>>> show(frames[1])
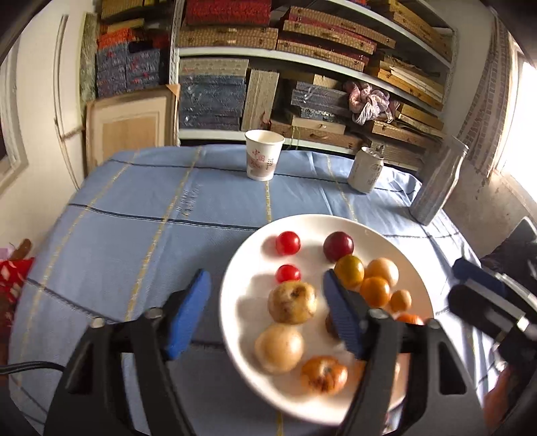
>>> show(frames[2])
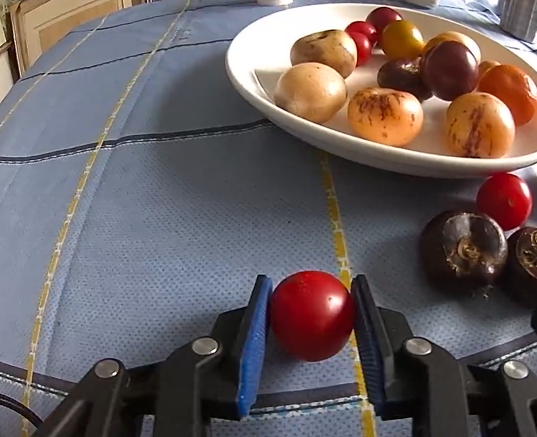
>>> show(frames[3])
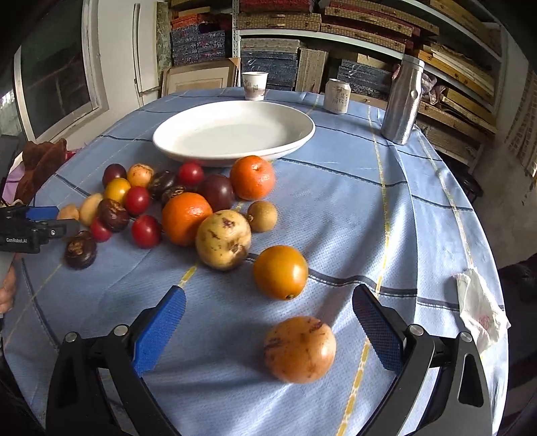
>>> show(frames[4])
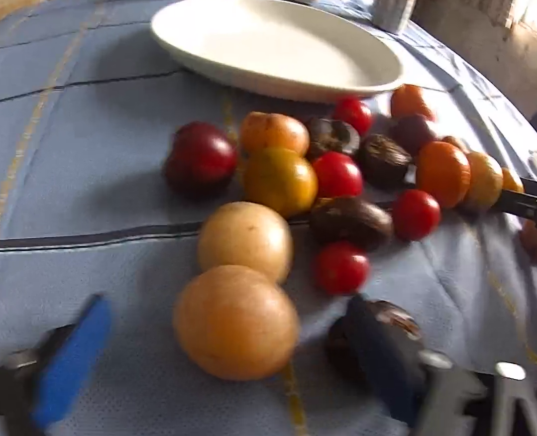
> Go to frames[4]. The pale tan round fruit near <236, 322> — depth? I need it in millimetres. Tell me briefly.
Roughly 96mm.
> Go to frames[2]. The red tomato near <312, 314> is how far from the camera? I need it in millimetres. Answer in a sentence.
The red tomato near <312, 314> sits about 100mm away.
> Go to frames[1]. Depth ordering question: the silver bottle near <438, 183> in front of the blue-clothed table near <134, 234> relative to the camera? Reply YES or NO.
NO
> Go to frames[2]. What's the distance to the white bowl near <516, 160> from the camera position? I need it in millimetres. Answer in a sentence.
The camera is 120mm from the white bowl near <516, 160>.
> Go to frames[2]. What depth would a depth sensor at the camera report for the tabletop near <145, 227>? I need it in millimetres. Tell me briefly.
About 167mm.
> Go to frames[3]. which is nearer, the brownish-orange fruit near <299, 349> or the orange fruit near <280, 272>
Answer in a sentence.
The brownish-orange fruit is closest.
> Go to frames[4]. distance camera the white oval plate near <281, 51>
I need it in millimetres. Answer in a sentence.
It's about 290mm away.
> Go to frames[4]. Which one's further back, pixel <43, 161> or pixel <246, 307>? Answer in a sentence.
The farther one is pixel <43, 161>.
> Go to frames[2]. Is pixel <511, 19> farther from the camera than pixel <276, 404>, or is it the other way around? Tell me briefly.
Pixel <511, 19>.
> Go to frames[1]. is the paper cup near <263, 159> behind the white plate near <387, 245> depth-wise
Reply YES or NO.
YES
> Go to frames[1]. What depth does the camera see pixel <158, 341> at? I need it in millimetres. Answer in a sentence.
That's 58mm.
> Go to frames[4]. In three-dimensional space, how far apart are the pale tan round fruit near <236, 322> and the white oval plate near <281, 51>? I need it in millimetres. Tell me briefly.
Close to 287mm.
